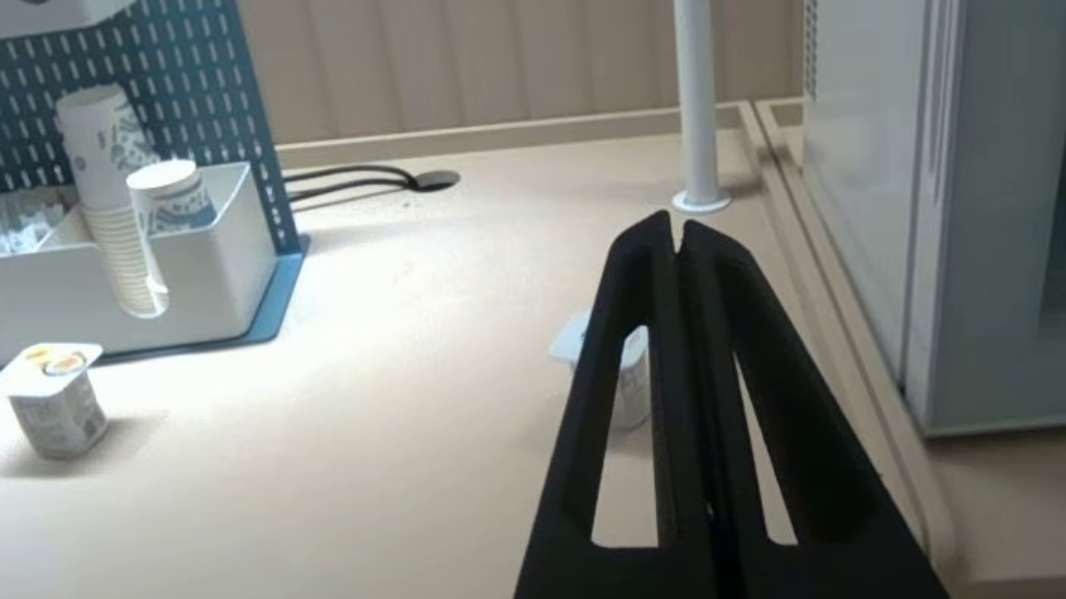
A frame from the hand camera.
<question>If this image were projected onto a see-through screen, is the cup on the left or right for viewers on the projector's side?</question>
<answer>left</answer>
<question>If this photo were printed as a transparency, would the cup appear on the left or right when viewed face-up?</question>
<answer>left</answer>
